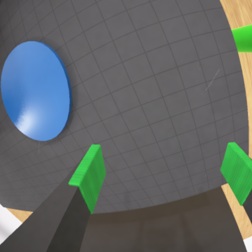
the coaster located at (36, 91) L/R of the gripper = Left.
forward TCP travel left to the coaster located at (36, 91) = 1.5in.
